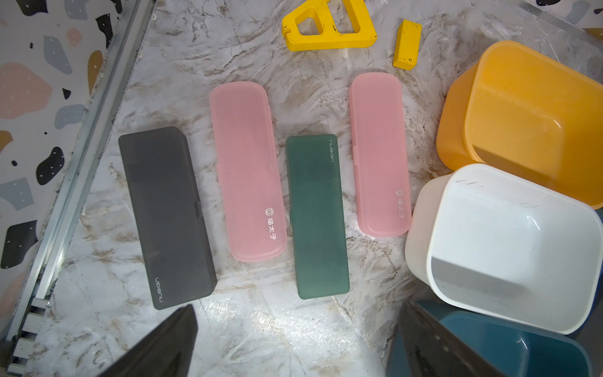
[INFO] the dark grey case at 167,219 lateral position vs fingertips: 6.0 in left.
[INFO] fingers to the pink case at 248,173 forward along the approach axis: 7.6 in.
[INFO] tool tip to the dark grey case at 167,219 along axis: 5.8 in.
